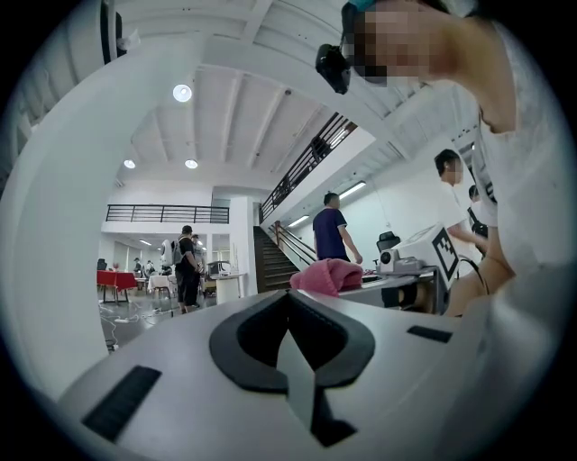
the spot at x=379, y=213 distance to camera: 2.8 m
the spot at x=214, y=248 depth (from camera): 5.4 m
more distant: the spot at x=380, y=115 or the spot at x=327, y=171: the spot at x=327, y=171
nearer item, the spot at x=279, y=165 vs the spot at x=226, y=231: the spot at x=226, y=231
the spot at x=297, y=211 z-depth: 4.5 m
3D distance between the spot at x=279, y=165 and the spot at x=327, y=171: 5.2 m
